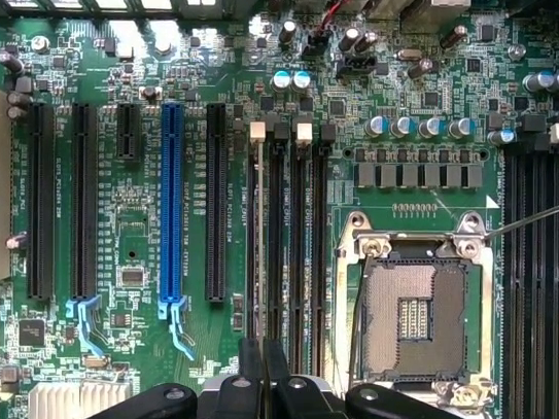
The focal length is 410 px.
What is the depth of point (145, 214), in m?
0.193
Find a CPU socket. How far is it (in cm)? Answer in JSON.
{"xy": [415, 310], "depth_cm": 19.3}
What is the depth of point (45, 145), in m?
0.186
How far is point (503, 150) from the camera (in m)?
0.195
